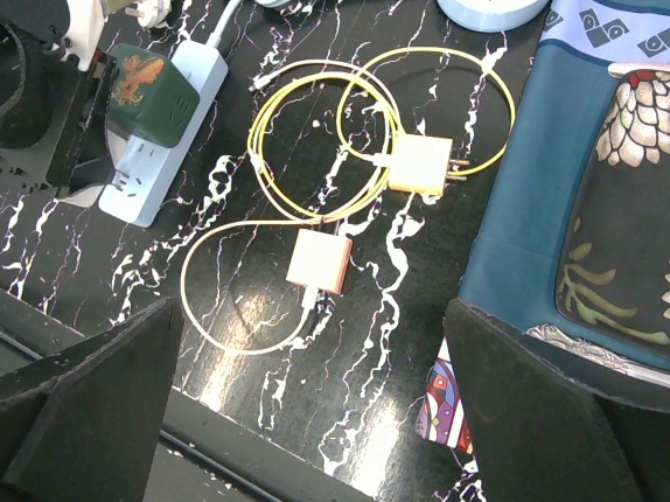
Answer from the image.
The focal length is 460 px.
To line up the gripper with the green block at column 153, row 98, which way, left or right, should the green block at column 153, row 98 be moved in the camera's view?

right

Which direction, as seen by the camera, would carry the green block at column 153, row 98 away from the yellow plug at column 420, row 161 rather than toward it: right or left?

left

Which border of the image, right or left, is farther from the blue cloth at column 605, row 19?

left

